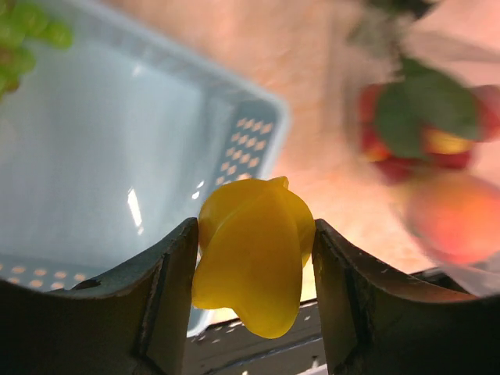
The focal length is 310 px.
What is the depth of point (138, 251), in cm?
29.8
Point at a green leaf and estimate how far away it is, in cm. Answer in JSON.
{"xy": [441, 101], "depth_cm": 22.6}
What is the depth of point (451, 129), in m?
0.227
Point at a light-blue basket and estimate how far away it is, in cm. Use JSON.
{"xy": [126, 126], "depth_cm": 26.5}
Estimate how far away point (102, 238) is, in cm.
28.0
